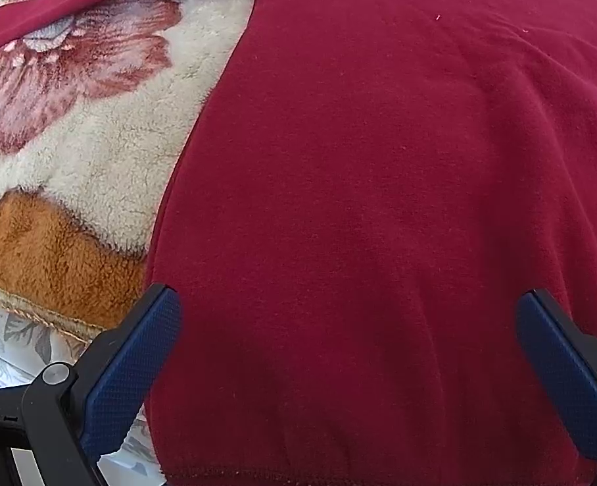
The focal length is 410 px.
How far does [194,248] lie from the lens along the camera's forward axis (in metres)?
0.150

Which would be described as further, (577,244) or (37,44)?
(37,44)

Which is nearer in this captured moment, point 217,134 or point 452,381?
point 452,381

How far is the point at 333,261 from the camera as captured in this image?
144 millimetres

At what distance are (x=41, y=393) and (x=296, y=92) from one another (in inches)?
6.56

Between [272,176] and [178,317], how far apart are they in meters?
0.072

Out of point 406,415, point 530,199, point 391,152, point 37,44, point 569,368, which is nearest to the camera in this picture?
point 569,368

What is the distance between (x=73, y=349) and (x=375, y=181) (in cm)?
16.2

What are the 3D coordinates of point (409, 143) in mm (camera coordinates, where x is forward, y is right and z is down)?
(170, 48, -43)

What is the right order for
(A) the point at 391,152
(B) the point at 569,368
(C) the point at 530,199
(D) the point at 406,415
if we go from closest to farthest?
1. (B) the point at 569,368
2. (D) the point at 406,415
3. (C) the point at 530,199
4. (A) the point at 391,152

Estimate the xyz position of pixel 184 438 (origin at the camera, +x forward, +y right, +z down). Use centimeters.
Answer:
(11.9, -3.8, 6.4)

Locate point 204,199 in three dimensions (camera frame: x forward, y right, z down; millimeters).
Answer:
(159, -38, -16)

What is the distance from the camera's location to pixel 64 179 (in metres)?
0.179

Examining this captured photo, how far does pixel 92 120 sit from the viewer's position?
0.640ft

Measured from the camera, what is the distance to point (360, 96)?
185mm

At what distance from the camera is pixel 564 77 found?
0.596ft

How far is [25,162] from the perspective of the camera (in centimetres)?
18.4

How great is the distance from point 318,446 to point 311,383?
21 mm

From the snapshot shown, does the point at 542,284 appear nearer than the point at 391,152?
Yes

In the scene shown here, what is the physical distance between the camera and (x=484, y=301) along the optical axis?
0.135m

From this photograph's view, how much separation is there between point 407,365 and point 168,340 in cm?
7.4

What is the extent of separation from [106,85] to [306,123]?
12.8 centimetres

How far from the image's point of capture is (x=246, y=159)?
0.168 meters
